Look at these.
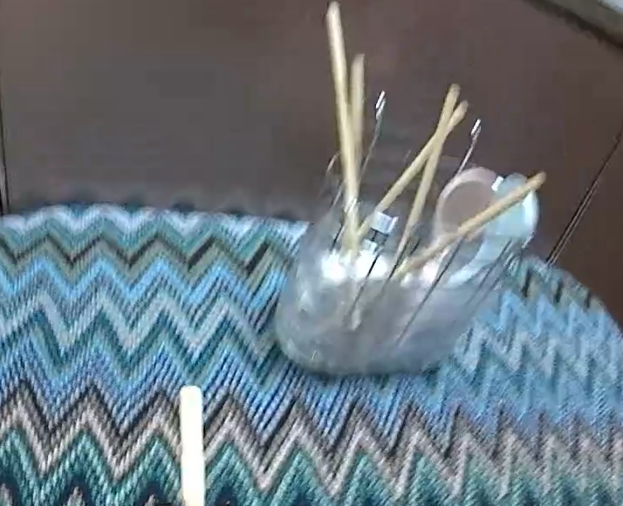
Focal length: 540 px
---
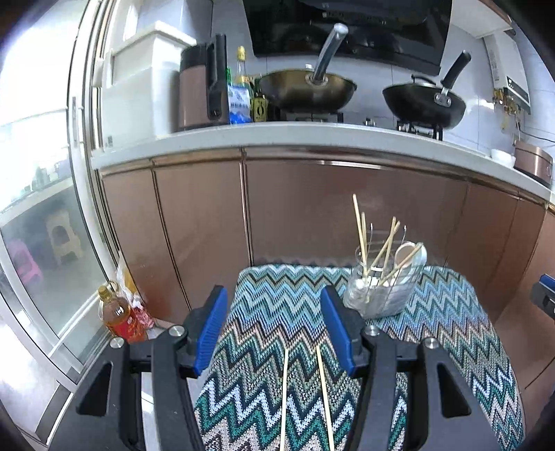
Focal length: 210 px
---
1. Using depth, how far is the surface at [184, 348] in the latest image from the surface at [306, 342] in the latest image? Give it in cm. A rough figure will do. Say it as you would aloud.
Thirty-one centimetres
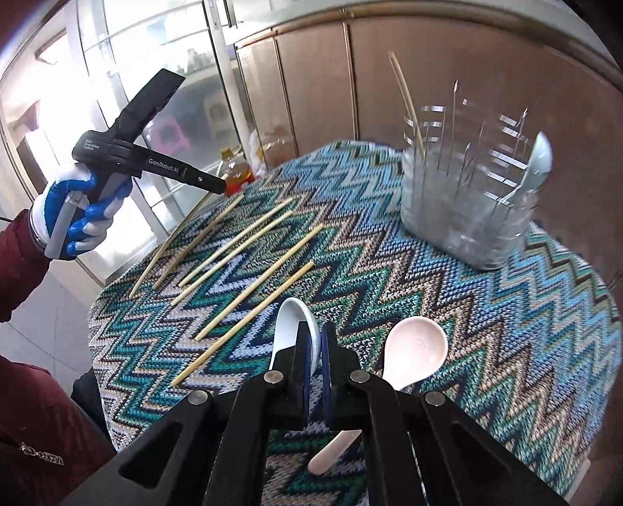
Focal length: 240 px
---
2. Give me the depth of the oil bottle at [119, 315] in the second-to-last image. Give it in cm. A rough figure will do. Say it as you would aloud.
Sixty-two centimetres
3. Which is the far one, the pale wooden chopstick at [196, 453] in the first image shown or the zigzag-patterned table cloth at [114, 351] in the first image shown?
The zigzag-patterned table cloth
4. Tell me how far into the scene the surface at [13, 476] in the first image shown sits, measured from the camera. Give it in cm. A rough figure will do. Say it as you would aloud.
Twenty-three centimetres
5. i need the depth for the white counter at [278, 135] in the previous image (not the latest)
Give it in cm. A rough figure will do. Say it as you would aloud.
Thirty-nine centimetres
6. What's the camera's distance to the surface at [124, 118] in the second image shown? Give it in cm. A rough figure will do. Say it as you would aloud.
Forty-two centimetres
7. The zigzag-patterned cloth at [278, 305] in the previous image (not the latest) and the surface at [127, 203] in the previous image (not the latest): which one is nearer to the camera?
The zigzag-patterned cloth at [278, 305] in the previous image (not the latest)
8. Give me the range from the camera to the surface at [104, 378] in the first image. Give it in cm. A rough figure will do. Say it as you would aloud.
Thirty centimetres
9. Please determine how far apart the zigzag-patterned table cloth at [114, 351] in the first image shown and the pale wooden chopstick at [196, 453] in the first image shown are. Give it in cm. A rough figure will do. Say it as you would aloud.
Twenty-two centimetres
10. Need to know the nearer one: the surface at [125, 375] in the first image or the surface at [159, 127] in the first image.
The surface at [125, 375] in the first image
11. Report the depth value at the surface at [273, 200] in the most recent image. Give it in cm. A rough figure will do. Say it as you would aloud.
Thirty-five centimetres
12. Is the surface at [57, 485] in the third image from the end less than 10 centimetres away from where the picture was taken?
No
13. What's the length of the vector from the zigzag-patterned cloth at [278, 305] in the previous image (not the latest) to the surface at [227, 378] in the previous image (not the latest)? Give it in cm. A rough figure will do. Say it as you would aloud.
Eighteen centimetres
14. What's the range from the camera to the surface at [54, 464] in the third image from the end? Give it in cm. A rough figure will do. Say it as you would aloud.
Twenty-five centimetres
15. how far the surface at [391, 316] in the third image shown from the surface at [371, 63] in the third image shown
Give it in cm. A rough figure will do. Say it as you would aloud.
Forty-one centimetres
